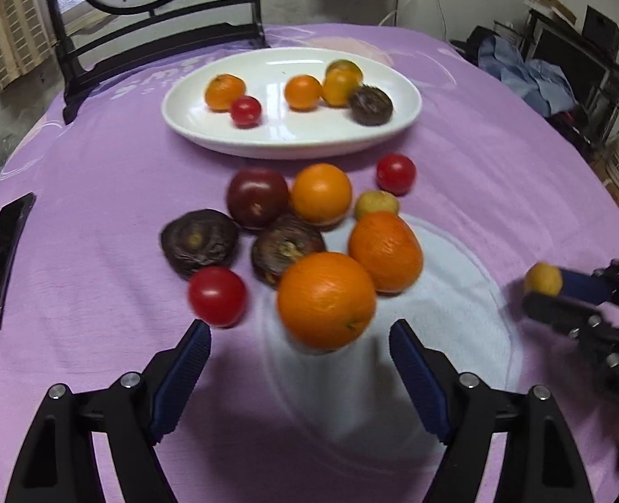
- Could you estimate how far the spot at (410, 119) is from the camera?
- The depth is 19.4 centimetres.
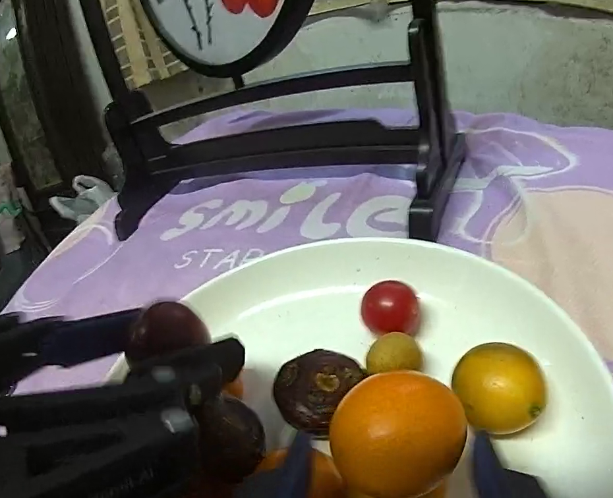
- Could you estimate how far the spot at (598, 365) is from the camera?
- The depth is 12.6 centimetres.
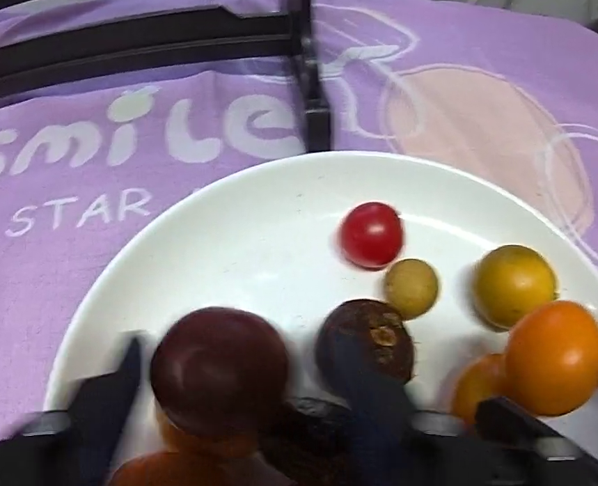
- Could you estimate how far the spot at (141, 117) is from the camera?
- The depth is 26.0 centimetres.
